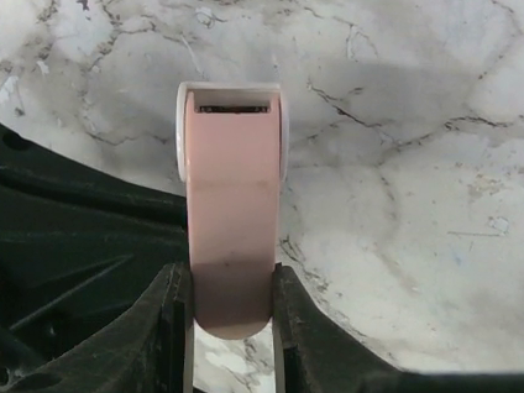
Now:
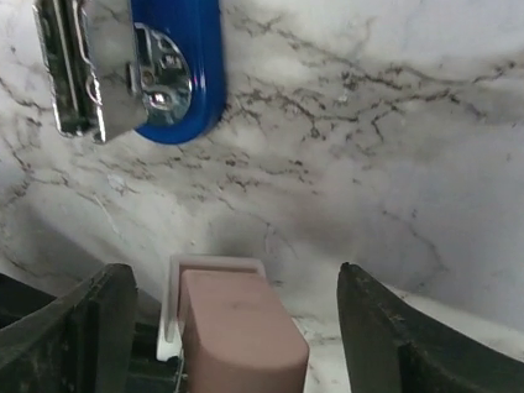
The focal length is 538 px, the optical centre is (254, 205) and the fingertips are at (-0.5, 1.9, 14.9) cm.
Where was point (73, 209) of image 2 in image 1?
[158, 56]
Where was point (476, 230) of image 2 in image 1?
out of view
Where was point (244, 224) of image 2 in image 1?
[328, 31]
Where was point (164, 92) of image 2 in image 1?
out of view
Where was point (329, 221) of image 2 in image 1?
[411, 7]
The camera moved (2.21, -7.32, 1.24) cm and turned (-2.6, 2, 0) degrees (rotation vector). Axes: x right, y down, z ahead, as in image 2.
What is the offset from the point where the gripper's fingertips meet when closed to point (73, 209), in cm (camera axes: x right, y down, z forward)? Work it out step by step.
In image 1: (158, 56)
Lens distortion: small
With the camera's turn undone = (158, 56) rotated by (2.6, -2, 0) degrees = (137, 28)
Shift in y = 28 − 209 = -181 px
Pixels from centre = 28 − 205 = -177 px
Depth = (focal length × move down − pixels from centre × move ahead) / shift = (538 × (-7.32) − (-177) × 1.24) / (-181) = (-3938.16 − (-219.48)) / (-181) = -3718.68 / (-181) = 20.5 cm
Right of the camera = (x − centre x) × depth / focal length = (73 − 254) × 20.5 / 538 = -6.9 cm
Down from the camera = (y − centre y) × depth / focal length = (209 − 205) × 20.5 / 538 = 0.2 cm
Offset = (right, down, depth) − fingertips = (-6.9, 0.2, 20.5) − (-0.5, 1.9, 14.9) = (-6.4, -1.7, 5.6) cm
Would closing now pinch that exact spot? no
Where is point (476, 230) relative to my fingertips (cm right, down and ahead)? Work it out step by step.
In image 1: out of view, so can't triangulate
Estimated depth ≈ 13.2 cm
Right of the camera = (x − centre x) × depth / focal length = (476 − 254) × 13.2 / 538 = 5.4 cm
Down from the camera = (y − centre y) × depth / focal length = (230 − 205) × 13.2 / 538 = 0.6 cm
Offset = (right, down, depth) − fingertips = (5.4, 0.6, 13.2) − (-0.5, 1.9, 14.9) = (5.9, -1.3, -1.7) cm
Would closing now pinch that exact spot? no
